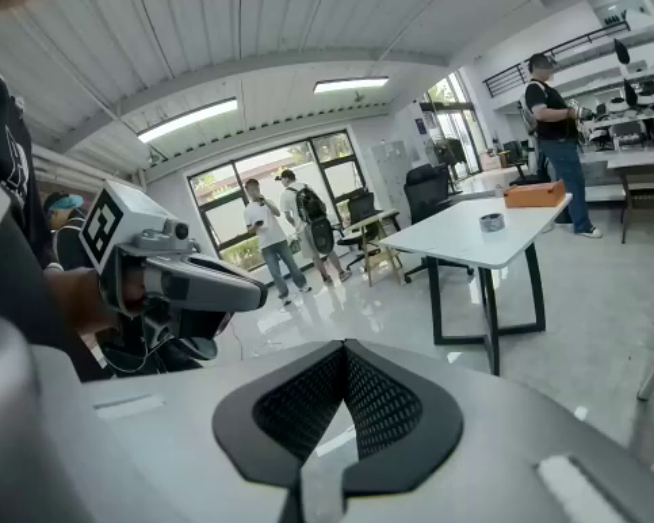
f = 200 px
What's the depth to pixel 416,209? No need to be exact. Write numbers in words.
one hundred ninety-five centimetres

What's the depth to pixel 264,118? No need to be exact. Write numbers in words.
three hundred nine centimetres

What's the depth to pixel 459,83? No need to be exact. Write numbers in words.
four hundred four centimetres

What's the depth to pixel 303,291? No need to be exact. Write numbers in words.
three hundred one centimetres

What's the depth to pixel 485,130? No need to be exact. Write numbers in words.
four hundred forty-three centimetres

